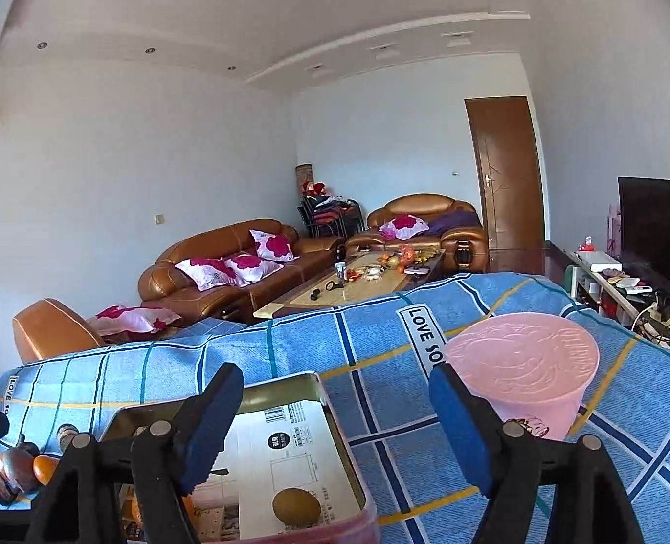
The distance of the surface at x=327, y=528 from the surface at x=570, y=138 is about 351.7cm.
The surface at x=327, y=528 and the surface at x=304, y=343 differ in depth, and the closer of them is the surface at x=327, y=528.
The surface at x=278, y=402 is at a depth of 24.9cm.
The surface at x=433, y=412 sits 22.5cm from the camera.
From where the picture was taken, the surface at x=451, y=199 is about 340.6cm away.
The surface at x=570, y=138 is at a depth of 214.6cm.
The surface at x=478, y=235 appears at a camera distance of 277.2cm.
